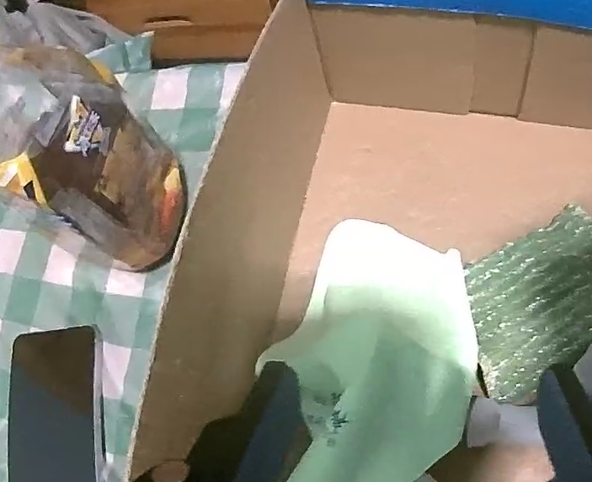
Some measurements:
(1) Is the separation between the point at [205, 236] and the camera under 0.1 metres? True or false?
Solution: false
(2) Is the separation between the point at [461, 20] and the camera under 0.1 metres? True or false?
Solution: false
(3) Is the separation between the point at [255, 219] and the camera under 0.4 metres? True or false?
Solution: true
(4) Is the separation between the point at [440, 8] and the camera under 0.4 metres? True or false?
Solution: true
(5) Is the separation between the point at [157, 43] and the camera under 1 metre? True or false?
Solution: true
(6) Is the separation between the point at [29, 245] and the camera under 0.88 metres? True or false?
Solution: true
